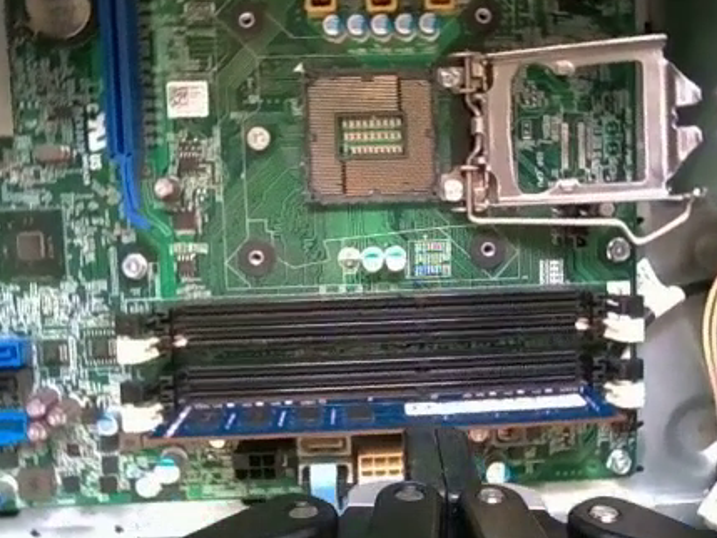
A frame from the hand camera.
the surface at column 311, row 40 camera distance: 8.2 inches.
Euclidean the surface at column 547, row 485–the surface at column 411, row 69: 5.9 inches.
camera depth of the surface at column 111, row 415: 8.7 inches.
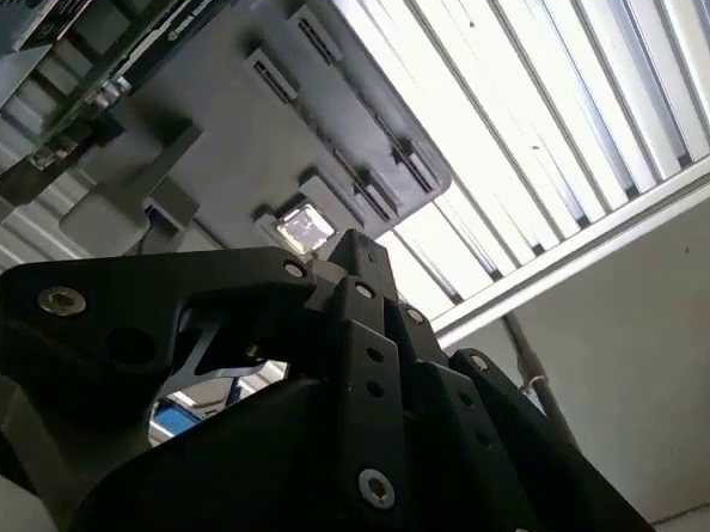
the surface at column 595, row 16 camera distance: 11.6 inches.
Euclidean the surface at column 175, row 338–the surface at column 595, row 16: 13.0 inches.
camera depth of the surface at column 216, row 129: 12.6 inches.
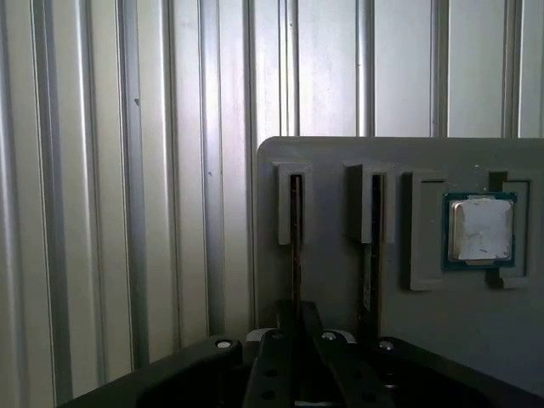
the surface at column 485, row 163 camera distance: 6.5 inches.
Euclidean the surface at column 487, row 387–the surface at column 59, row 270: 7.1 inches.
camera depth of the surface at column 369, row 43: 6.6 inches.
